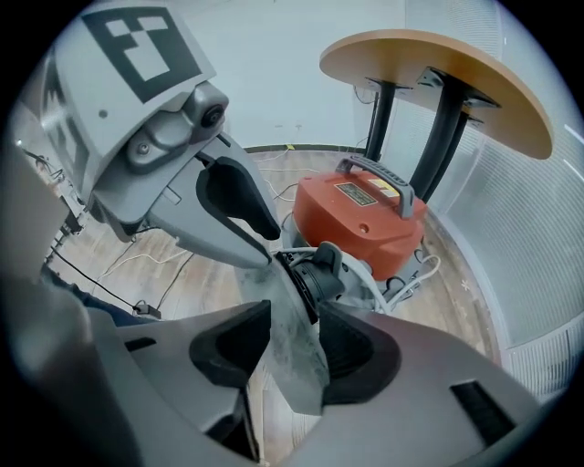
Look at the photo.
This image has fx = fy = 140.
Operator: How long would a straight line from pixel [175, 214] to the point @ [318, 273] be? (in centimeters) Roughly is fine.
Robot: It comes to 14 cm.
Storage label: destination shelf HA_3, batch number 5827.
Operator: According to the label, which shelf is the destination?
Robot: The destination shelf is HA_3.
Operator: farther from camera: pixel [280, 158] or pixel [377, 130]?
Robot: Pixel [280, 158] is deeper.
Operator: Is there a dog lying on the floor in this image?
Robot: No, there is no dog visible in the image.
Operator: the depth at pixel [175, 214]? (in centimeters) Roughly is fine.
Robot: 6 cm, roughly.
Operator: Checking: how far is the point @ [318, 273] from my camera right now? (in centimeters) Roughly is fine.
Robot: 15 cm.
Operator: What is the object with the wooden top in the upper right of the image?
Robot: A round table with black legs.
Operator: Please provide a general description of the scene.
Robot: The photo shows an indoor space with a light wood-look floor, pale walls and several loose cables. Grey gripper jaws with black tips extend from the lower edge, and another grey gripper bearing a black-and-white marker is at the upper left. A red machine with a dark handle sits near a round wooden table with black legs.
